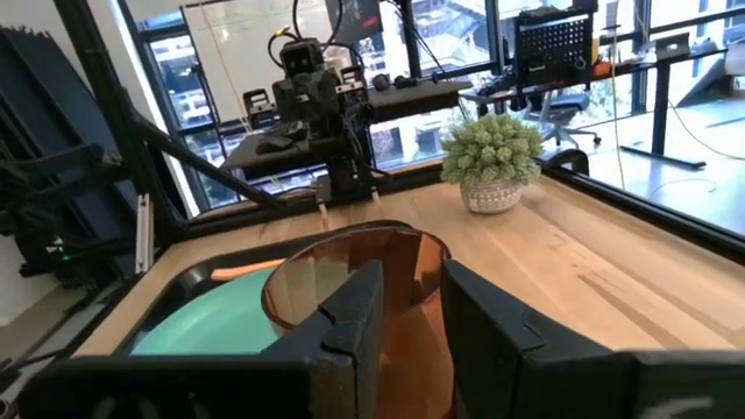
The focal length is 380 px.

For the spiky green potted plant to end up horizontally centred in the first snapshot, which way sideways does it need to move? left
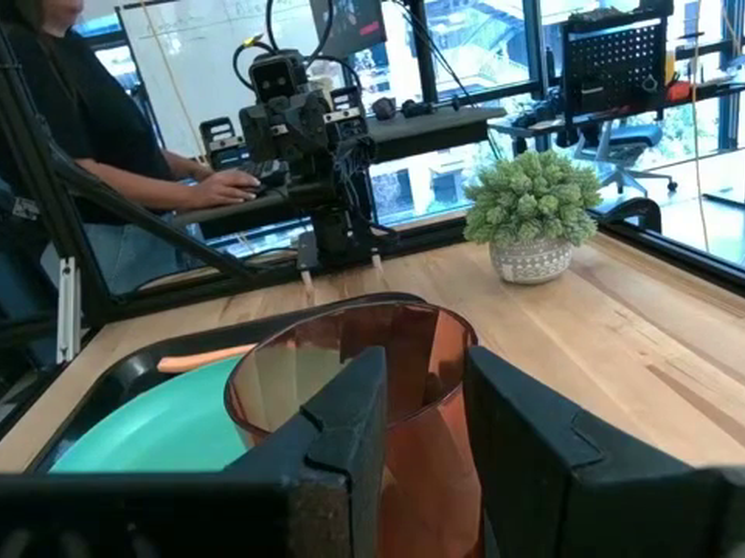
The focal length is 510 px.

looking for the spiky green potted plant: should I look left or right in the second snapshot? right
